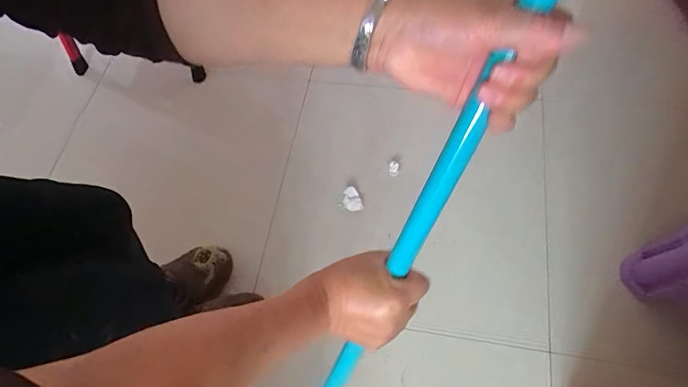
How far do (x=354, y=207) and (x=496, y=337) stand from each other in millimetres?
388

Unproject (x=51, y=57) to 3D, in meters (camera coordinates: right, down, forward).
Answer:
(-0.766, -0.355, 1.086)

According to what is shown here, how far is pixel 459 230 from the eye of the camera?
0.75m

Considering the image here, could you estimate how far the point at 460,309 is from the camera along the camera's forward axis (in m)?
0.78

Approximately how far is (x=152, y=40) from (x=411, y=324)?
2.223ft

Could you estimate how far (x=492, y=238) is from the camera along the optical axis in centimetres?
74.6

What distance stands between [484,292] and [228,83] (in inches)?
38.39

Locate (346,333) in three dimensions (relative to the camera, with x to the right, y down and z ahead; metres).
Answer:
(0.002, 0.125, 0.361)

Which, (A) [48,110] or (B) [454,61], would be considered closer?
(B) [454,61]

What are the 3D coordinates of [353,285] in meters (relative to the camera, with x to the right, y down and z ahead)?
(0.009, 0.079, 0.348)

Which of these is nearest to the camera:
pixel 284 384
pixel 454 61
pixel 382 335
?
pixel 454 61

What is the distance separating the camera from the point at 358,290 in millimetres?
344

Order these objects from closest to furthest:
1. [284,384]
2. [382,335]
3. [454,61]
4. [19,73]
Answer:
[454,61] → [382,335] → [284,384] → [19,73]

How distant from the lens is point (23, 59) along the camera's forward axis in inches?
42.12

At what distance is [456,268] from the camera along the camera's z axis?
772 millimetres

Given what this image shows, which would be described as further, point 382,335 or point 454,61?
point 382,335

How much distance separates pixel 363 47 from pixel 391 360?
663mm

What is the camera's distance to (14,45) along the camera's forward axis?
1.05 metres

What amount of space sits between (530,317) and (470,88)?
0.63 m

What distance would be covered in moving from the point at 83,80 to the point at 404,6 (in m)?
1.17

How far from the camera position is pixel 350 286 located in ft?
1.14

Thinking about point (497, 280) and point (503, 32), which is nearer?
point (503, 32)

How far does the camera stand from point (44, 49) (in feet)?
3.53
